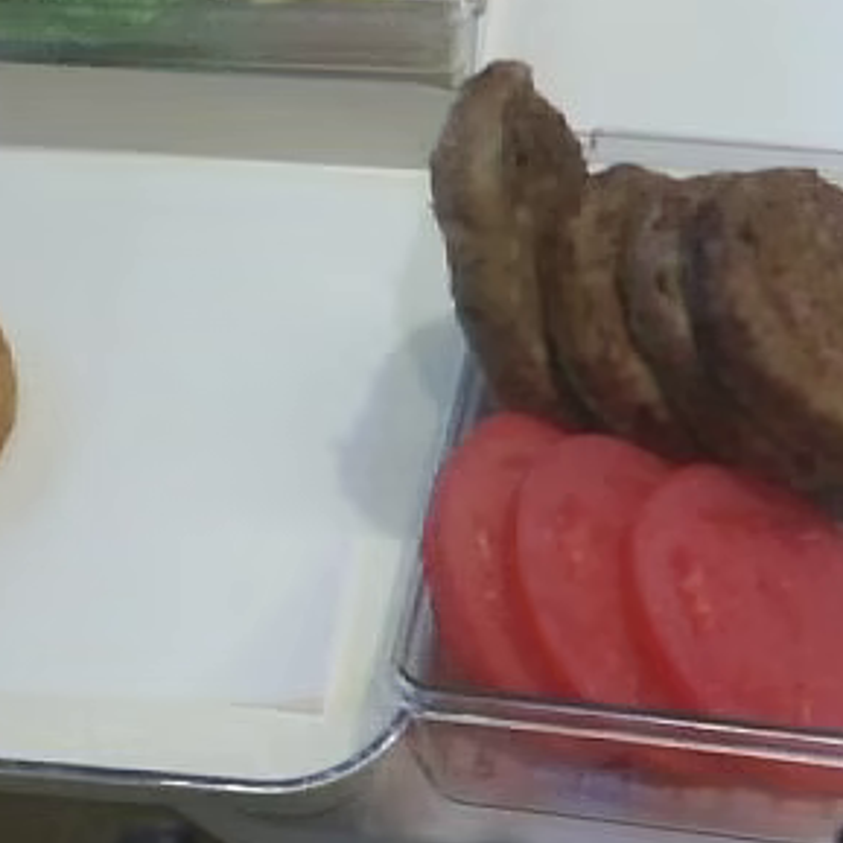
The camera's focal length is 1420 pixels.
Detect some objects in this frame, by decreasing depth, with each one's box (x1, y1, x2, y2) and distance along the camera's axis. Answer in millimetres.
brown burger patty: [432, 61, 586, 426]; 334 mm
brown burger patty: [543, 166, 697, 458]; 331 mm
brown burger patty: [621, 175, 761, 464]; 328 mm
red tomato slice: [513, 435, 671, 706]; 308 mm
red tomato slice: [423, 414, 563, 694]; 294 mm

